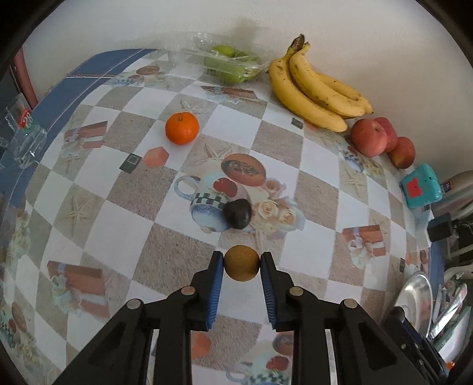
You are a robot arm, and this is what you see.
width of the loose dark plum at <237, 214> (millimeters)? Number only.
26
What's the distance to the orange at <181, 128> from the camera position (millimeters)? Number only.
175
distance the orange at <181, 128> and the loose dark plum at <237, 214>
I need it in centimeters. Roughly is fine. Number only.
11
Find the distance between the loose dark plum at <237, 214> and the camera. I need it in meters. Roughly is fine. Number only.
0.17
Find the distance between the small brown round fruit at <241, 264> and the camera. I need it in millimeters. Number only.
111
